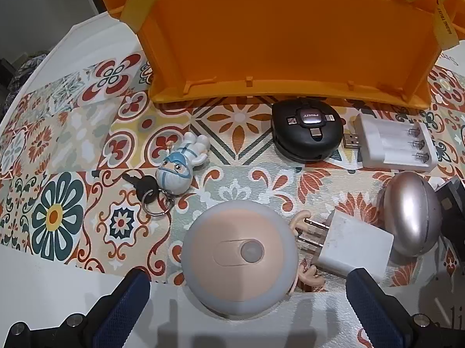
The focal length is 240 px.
| the round peach-and-grey silicone night light located at <240, 253> width | 6.8 cm |
| distance from the pearly egg-shaped case located at <412, 216> to the small figurine keychain located at <180, 164> | 16.3 cm |
| the white plug adapter located at <351, 246> depth estimate | 13.4 cm |
